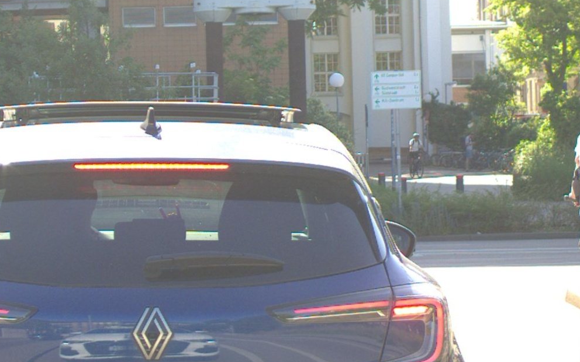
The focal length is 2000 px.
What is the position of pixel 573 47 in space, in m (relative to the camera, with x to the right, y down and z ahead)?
(10.86, -5.09, 77.13)

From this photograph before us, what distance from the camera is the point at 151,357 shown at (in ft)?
15.9

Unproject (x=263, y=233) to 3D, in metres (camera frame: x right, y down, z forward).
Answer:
(-0.07, 0.13, 5.06)

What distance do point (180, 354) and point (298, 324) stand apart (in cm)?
31

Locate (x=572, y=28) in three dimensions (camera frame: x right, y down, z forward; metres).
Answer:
(10.79, -5.81, 76.98)

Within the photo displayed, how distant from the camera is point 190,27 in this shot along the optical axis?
79.3 m

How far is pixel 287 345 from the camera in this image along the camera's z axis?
194 inches

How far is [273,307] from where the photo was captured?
16.0ft

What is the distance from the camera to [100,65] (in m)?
40.9

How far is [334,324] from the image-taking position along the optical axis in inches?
196

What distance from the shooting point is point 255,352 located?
16.0 ft

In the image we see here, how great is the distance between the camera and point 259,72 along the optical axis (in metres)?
63.7

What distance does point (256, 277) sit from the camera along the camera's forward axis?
15.8 feet
